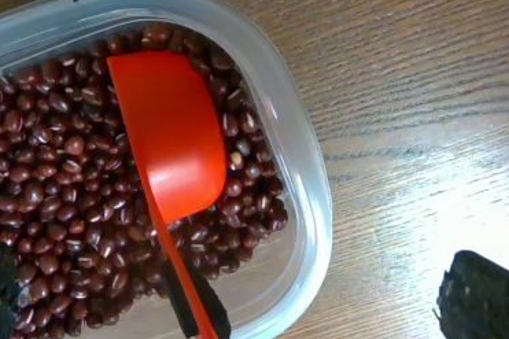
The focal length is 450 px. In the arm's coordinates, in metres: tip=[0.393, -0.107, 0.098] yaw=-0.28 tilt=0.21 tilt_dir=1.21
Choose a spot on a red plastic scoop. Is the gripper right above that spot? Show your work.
Red plastic scoop: at (168, 111)
Where the gripper would land: (233, 171)
Offset right in the image ≈ -0.021 m
Offset up in the image ≈ 0.022 m
Image right, in the arm's axes = (cos(yaw), sin(yaw)) = (cos(-0.28), sin(-0.28)) = (0.961, -0.276)
Image up, in the arm's axes = (-sin(yaw), cos(yaw)) = (0.276, 0.961)
Move = offset right * image right + offset up * image up = -0.021 * (0.961, -0.276) + 0.022 * (0.276, 0.961) = (-0.014, 0.027) m
New position = tip + move = (0.393, -0.107) + (-0.014, 0.027) = (0.379, -0.080) m
Distance to move = sqrt((-0.014)^2 + 0.027^2) = 0.030 m
Lined up (within 0.02 m)? 0.030 >= 0.02, so no
